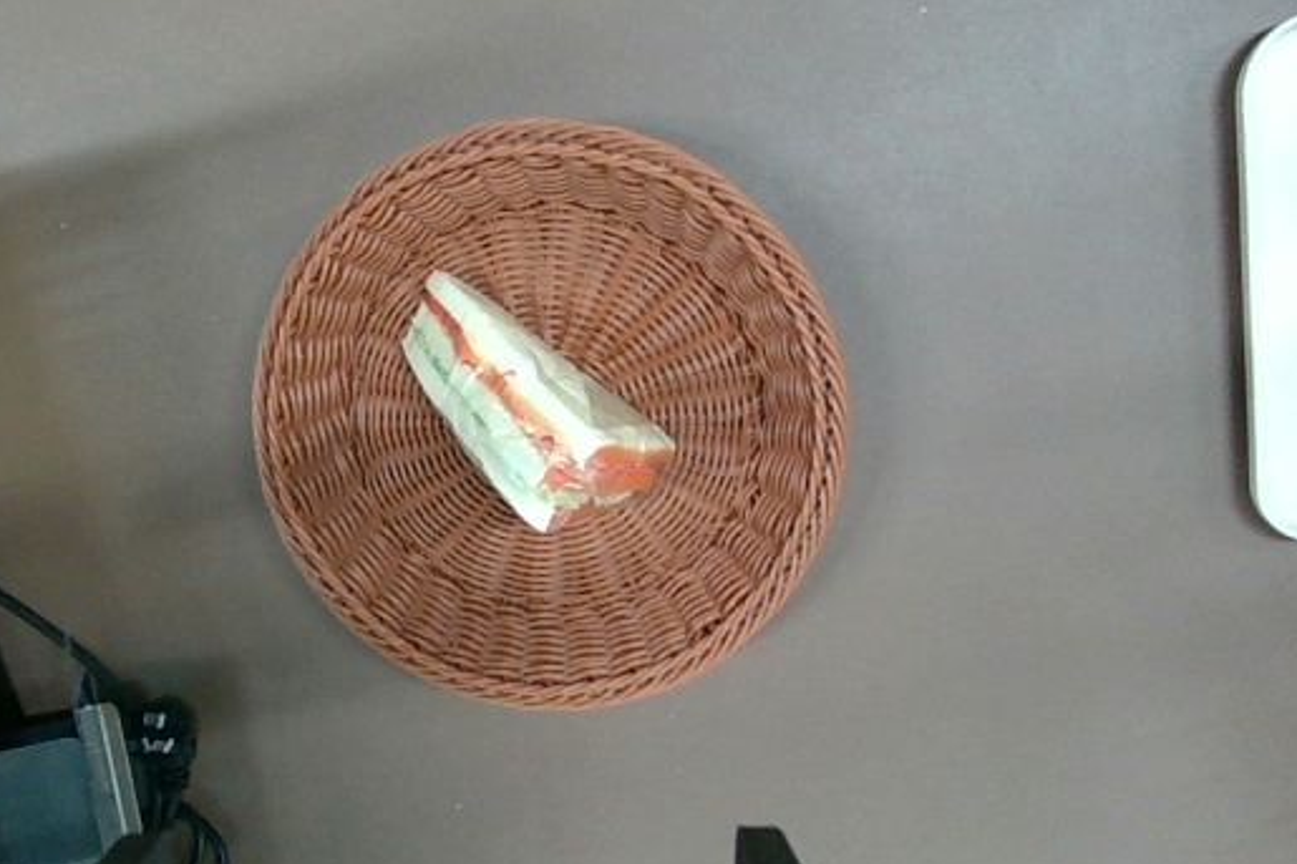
What does the round reddish-brown wicker basket located at [771, 525] measure across? -> About 29.0 centimetres
The round reddish-brown wicker basket located at [771, 525] — depth? -> About 49.6 centimetres
